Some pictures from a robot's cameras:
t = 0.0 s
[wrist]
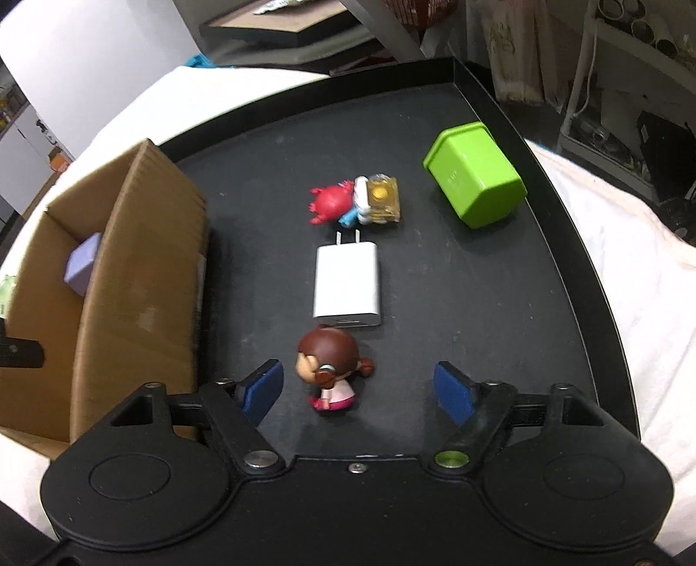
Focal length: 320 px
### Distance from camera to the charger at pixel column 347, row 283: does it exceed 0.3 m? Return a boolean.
false

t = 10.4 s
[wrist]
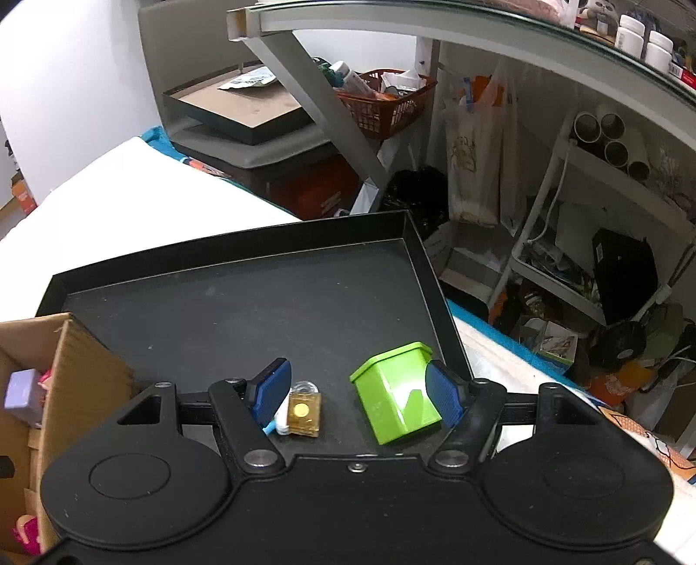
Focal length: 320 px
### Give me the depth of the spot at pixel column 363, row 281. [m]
0.277 m

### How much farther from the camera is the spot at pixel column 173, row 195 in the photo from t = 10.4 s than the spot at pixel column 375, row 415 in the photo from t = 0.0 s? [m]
0.214 m

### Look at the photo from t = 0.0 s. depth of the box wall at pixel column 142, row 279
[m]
0.147 m

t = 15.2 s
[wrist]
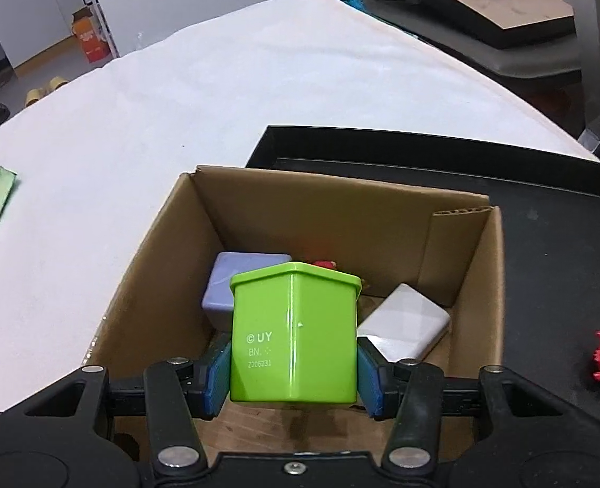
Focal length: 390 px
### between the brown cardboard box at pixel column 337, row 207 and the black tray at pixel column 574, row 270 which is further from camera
the black tray

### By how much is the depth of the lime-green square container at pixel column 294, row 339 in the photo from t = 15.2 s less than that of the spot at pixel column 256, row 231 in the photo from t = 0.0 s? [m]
0.121 m

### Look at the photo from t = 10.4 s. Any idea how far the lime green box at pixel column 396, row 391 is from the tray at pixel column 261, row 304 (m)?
0.142 m

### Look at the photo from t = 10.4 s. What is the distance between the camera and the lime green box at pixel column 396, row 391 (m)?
0.173 m

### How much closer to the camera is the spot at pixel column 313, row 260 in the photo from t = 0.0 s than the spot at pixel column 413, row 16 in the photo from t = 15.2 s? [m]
0.356 m

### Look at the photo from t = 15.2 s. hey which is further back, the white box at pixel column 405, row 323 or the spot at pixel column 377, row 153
the spot at pixel column 377, row 153

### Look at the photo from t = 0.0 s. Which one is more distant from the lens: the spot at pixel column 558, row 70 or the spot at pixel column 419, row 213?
the spot at pixel column 558, row 70

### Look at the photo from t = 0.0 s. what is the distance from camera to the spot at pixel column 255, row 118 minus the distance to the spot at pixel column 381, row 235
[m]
0.076 m

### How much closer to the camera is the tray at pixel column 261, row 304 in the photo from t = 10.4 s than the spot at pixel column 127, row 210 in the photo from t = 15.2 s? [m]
0.064 m

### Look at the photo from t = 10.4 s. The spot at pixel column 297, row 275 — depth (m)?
0.281 m

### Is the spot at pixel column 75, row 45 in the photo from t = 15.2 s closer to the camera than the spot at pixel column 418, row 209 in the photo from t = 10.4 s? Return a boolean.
false

